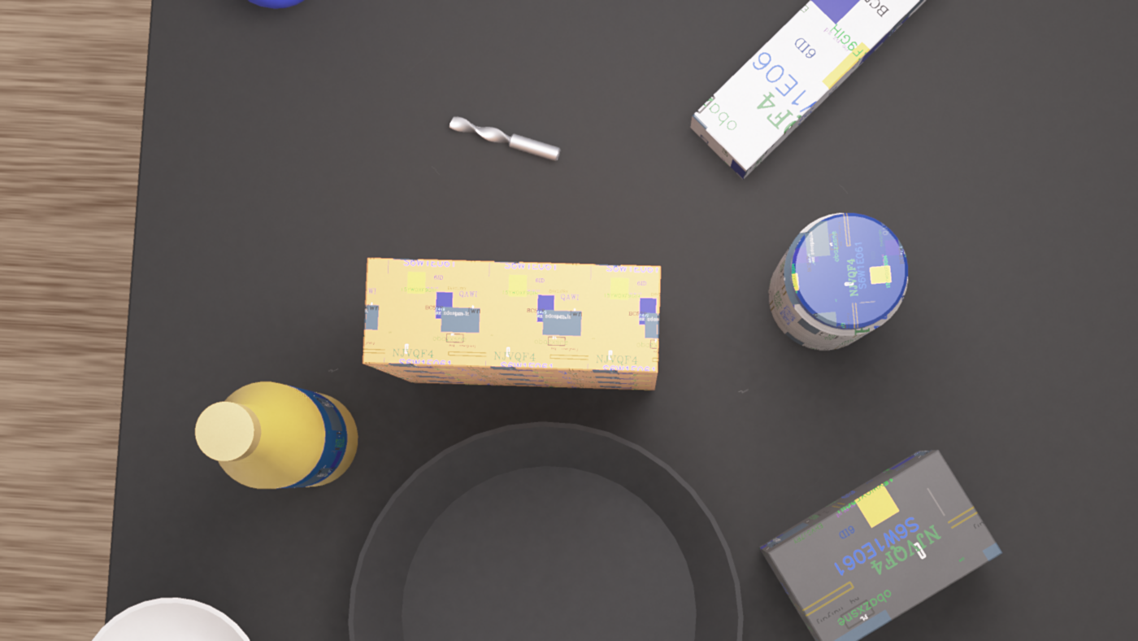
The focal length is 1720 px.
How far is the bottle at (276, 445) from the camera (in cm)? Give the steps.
Actual span ≈ 5.8 cm
Edge pixels: (276, 383), (276, 487)
Span in pixels = 487 − 383 = 104 px
Distance from the camera = focal length × actual span ÷ span in pixels = 1720 × 5.8 ÷ 104 = 95.9 cm
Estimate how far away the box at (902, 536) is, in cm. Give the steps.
Actual span ≈ 12.0 cm
Edge pixels: (792, 603), (967, 497)
Span in pixels = √((967 − 792)² + (603 − 497)²) = 205 px
Distance from the camera = focal length × actual span ÷ span in pixels = 1720 × 12.0 ÷ 205 = 100.7 cm
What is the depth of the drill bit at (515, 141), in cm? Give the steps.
Actual span ≈ 7.3 cm
Edge pixels: (451, 121), (558, 154)
Span in pixels = √((558 − 451)² + (154 − 121)²) = 112 px
Distance from the camera = focal length × actual span ÷ span in pixels = 1720 × 7.3 ÷ 112 = 112.1 cm
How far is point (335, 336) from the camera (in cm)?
110.6
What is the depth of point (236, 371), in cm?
110.7
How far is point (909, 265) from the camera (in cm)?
109.5
